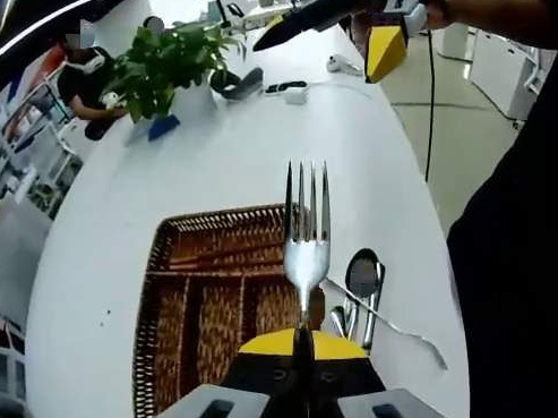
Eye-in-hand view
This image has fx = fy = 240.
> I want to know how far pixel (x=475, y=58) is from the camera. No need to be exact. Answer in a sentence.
I'd estimate 143 cm.
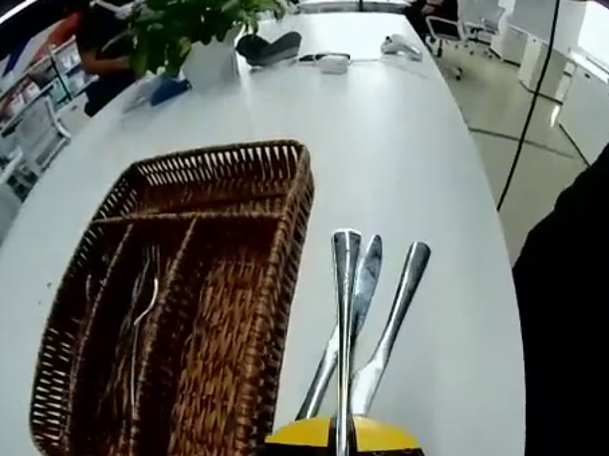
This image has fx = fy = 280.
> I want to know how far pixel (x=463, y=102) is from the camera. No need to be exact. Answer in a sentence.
I'd estimate 182 cm.
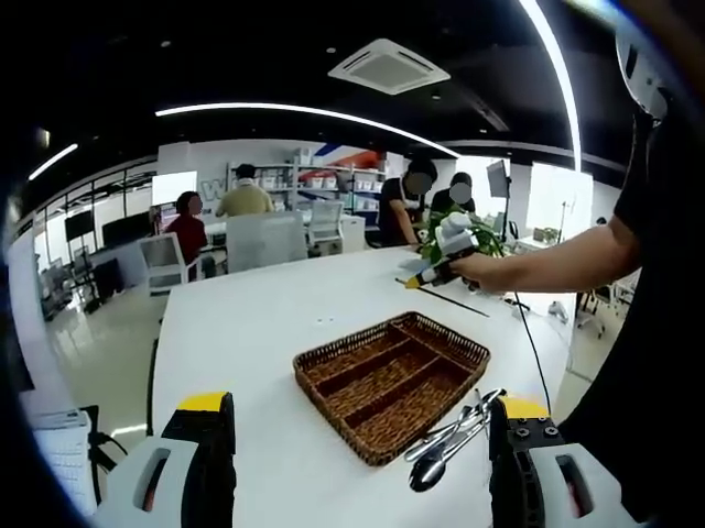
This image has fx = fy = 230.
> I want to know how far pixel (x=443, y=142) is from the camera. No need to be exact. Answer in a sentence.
I'd estimate 485 cm.
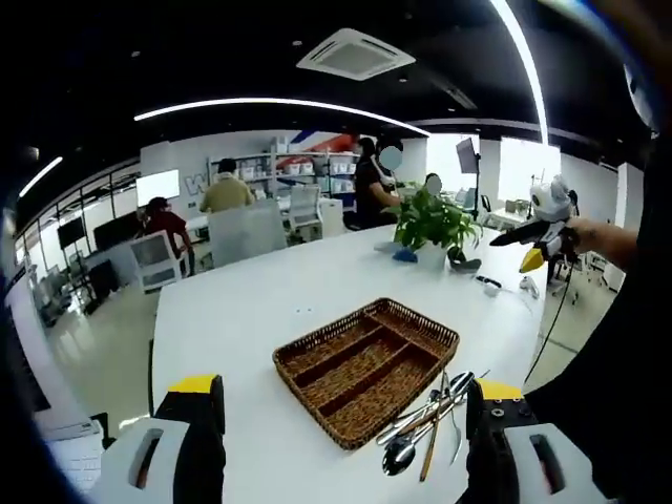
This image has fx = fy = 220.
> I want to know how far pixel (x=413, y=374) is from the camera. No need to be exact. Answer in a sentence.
I'd estimate 42 cm.
